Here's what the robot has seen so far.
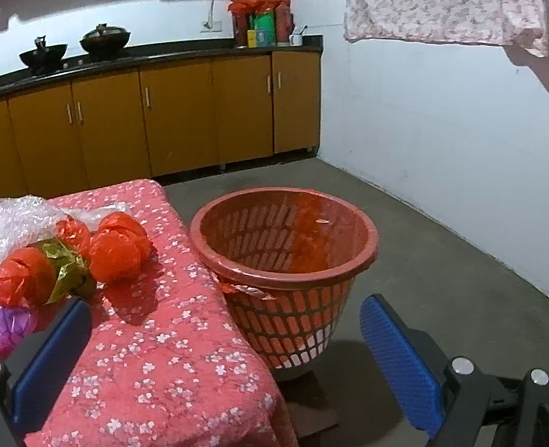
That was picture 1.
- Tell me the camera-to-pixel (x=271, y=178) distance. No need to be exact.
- 1.9m.
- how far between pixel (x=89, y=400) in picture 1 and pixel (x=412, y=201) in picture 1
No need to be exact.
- 1.7m.
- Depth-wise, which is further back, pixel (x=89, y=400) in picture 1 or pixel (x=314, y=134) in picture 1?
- Pixel (x=314, y=134) in picture 1.
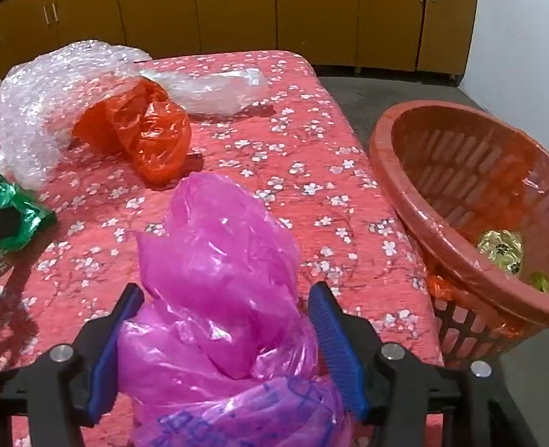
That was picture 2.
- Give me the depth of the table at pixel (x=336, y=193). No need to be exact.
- 0.2m.
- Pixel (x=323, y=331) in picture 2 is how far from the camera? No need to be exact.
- 0.1m.
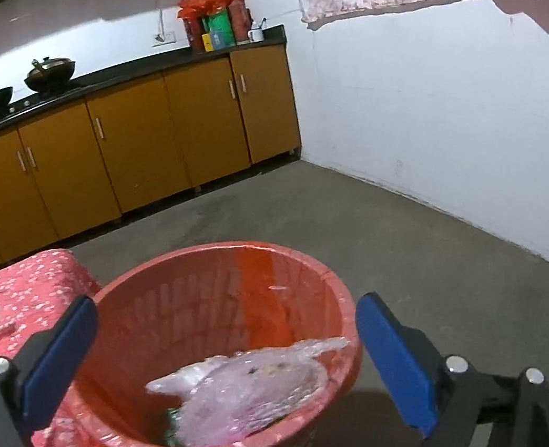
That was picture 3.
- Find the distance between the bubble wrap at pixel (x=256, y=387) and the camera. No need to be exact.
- 0.2m.
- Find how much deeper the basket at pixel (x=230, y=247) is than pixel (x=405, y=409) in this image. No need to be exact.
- 0.3m.
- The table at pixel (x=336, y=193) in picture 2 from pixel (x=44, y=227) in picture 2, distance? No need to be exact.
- 0.2m.
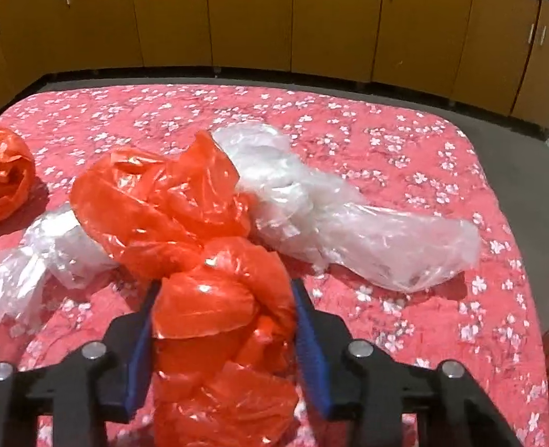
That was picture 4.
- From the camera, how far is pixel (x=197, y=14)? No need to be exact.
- 1.2m.
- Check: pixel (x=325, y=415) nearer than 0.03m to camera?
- No.
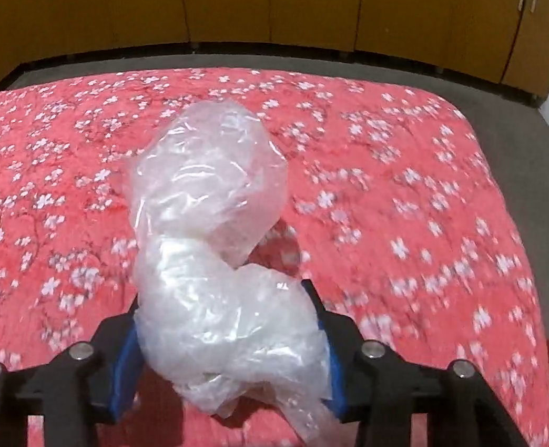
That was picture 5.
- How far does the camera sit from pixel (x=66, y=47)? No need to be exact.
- 1.3m.
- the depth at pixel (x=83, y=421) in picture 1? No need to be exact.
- 0.2m.
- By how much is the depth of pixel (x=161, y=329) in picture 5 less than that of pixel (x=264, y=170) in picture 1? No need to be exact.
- 2.0m.
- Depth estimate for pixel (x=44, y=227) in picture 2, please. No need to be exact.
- 0.2m.
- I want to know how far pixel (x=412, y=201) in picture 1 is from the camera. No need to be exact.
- 1.6m.
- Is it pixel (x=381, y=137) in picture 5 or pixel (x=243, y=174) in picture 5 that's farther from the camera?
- Pixel (x=381, y=137) in picture 5.
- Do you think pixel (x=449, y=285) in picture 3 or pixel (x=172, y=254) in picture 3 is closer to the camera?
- Pixel (x=172, y=254) in picture 3.
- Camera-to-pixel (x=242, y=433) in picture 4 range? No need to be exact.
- 0.1m.
